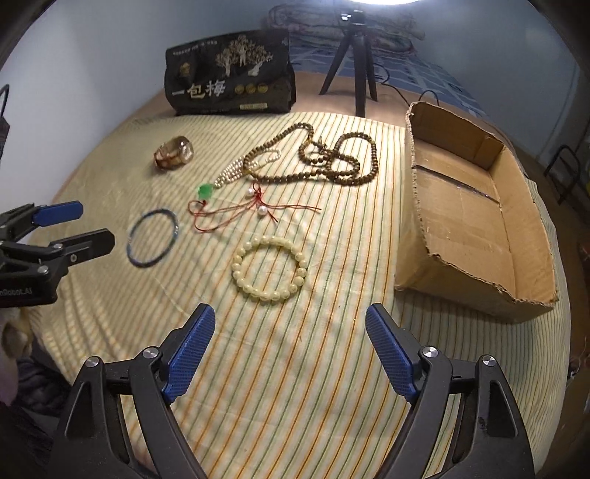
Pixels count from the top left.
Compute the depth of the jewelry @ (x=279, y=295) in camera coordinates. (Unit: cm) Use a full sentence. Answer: Seen from the camera, the jewelry @ (x=279, y=295) lies at a depth of 16.4 centimetres.
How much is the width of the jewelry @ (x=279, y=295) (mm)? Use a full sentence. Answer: The span of the jewelry @ (x=279, y=295) from edge to edge is 60 millimetres.
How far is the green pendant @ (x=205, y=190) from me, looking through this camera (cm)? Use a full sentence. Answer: The green pendant @ (x=205, y=190) is at a depth of 23.0 centimetres.
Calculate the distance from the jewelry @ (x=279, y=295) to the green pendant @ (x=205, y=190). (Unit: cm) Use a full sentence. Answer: The jewelry @ (x=279, y=295) and the green pendant @ (x=205, y=190) are 14.3 centimetres apart.
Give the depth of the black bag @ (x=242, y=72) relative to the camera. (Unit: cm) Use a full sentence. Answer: Relative to the camera, the black bag @ (x=242, y=72) sits at a depth of 27.3 centimetres.
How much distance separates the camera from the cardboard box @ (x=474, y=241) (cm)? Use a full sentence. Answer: The depth of the cardboard box @ (x=474, y=241) is 17.8 centimetres.
